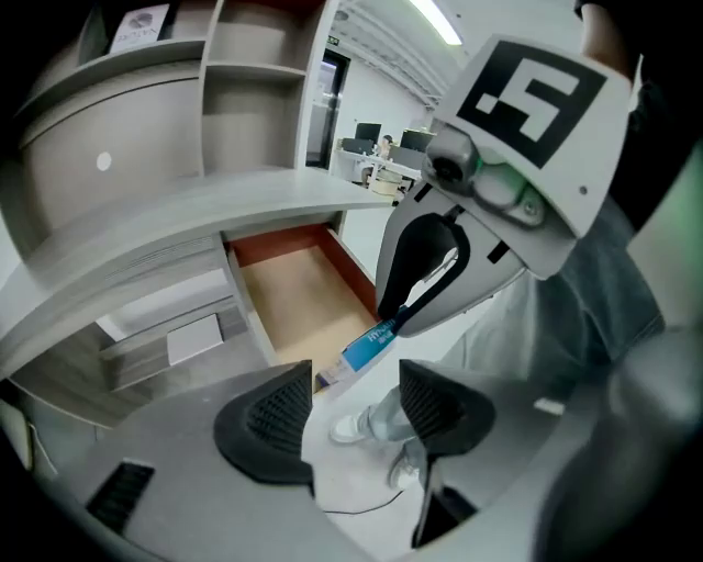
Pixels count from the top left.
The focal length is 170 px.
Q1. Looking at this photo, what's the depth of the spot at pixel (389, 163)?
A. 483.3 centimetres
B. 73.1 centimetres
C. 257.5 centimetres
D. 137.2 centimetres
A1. C

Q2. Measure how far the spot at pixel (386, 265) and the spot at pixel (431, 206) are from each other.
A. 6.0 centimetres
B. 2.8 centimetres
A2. A

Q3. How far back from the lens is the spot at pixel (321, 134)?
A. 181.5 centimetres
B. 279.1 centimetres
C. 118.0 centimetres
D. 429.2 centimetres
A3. B

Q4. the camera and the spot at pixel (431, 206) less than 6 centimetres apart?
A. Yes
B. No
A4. B

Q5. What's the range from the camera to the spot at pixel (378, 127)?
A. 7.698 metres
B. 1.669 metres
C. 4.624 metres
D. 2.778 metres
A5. D

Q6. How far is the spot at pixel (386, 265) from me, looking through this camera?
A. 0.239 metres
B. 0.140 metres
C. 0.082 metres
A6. B

